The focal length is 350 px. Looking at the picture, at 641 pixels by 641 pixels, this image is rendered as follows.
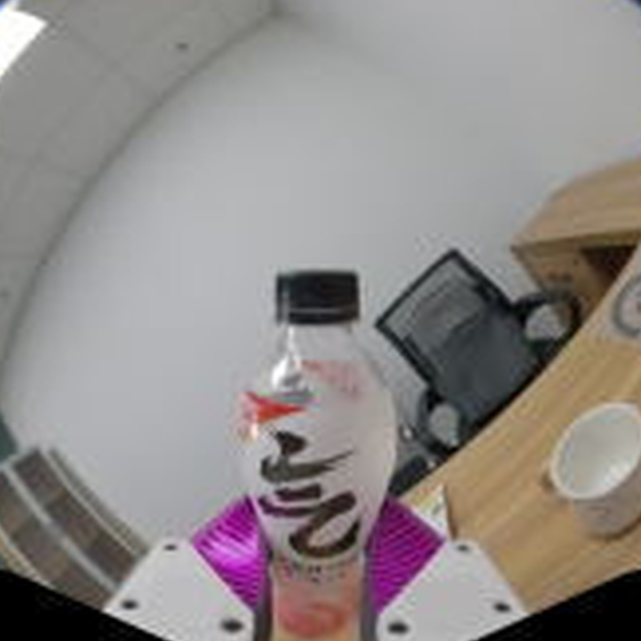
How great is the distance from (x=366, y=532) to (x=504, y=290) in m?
1.657

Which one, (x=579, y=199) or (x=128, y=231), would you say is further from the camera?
(x=128, y=231)

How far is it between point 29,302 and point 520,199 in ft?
9.899

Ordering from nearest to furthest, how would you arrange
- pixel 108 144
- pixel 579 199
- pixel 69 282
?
pixel 579 199
pixel 108 144
pixel 69 282

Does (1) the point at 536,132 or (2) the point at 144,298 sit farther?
(2) the point at 144,298

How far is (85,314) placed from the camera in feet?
5.525

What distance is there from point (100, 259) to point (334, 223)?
4.277 feet

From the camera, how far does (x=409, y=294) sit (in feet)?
4.043

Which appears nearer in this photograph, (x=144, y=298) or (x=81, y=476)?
(x=144, y=298)

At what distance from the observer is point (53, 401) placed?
5.745ft

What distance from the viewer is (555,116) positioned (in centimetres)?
84.0

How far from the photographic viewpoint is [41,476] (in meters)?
1.524

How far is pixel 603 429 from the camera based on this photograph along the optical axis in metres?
0.206

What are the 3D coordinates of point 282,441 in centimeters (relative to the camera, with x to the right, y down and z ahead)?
(-1.0, 3.3, 9.0)

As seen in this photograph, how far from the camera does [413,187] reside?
4.941 feet

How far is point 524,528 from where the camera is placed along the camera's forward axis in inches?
10.18

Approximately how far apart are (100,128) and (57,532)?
2.352 m

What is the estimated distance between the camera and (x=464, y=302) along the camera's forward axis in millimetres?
1026

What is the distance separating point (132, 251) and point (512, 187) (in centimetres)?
198.3

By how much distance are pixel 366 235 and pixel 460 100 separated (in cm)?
83.3

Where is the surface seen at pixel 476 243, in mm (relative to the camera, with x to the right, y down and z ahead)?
(734, -381, 1497)

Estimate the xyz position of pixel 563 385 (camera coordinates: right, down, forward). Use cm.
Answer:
(33.6, 8.0, 38.4)

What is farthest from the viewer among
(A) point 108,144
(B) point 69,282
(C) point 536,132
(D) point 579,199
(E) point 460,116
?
(B) point 69,282
